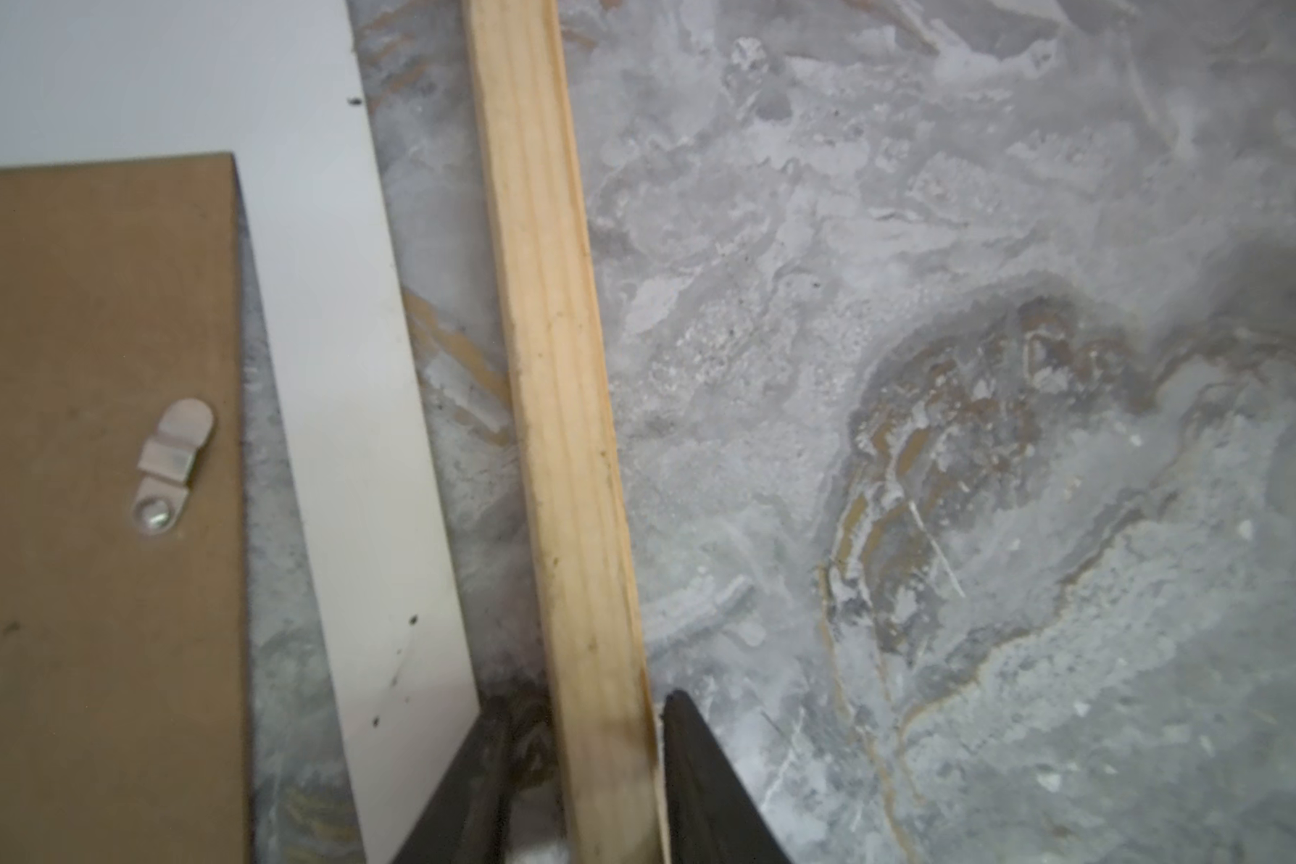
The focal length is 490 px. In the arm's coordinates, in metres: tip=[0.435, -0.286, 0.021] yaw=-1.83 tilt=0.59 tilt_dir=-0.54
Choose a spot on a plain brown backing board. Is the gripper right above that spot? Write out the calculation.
Plain brown backing board: at (75, 626)
Where the gripper would land: (582, 723)
Offset right in the image ≈ -0.088 m
Offset up in the image ≈ 0.020 m
Image right, in the arm's axes = (cos(yaw), sin(yaw)) = (cos(-1.83), sin(-1.83)) = (-0.256, -0.967)
Image up, in the arm's axes = (-sin(yaw), cos(yaw)) = (0.967, -0.256)
Move = offset right × image right + offset up × image up = -0.088 × (-0.256, -0.967) + 0.020 × (0.967, -0.256) = (0.042, 0.080) m
Target = tip + move = (0.435, -0.286) + (0.042, 0.080) = (0.477, -0.206) m
Length of the move = √(0.042² + 0.080²) = 0.090 m
Lined up (within 0.02 m)? 0.090 ≥ 0.02, so no
